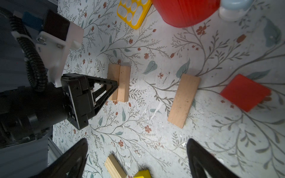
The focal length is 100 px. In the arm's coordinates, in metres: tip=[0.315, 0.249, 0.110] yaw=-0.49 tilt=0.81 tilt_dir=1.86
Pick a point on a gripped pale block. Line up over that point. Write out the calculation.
Gripped pale block: at (112, 73)
Going straight down, the gripper lands at: (167, 122)
Offset right in the image ≈ -0.115 m
Offset up in the image ≈ 0.086 m
Image right, in the arm's axes = (cos(yaw), sin(yaw)) = (cos(-0.49), sin(-0.49)) = (0.882, -0.471)
Image up, in the arm's axes = (-sin(yaw), cos(yaw)) = (0.471, 0.882)
Move = offset right × image right + offset up × image up = -0.115 × (0.882, -0.471) + 0.086 × (0.471, 0.882) = (-0.061, 0.130) m
Target = tip + move = (0.315, 0.249) + (-0.061, 0.130) = (0.254, 0.379) m
Length of the move = √((-0.061)² + 0.130²) = 0.144 m
Lined up before moving (within 0.02 m)? 0.144 ≥ 0.02, so no
